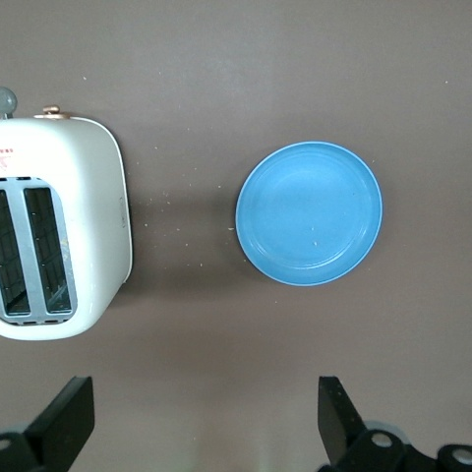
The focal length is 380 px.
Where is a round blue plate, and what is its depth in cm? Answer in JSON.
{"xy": [309, 211], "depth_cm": 52.9}
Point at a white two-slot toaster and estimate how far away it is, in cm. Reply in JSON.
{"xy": [35, 227], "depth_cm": 37.2}
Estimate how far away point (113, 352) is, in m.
0.583
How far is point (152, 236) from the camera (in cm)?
53.3
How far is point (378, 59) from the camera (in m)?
0.481
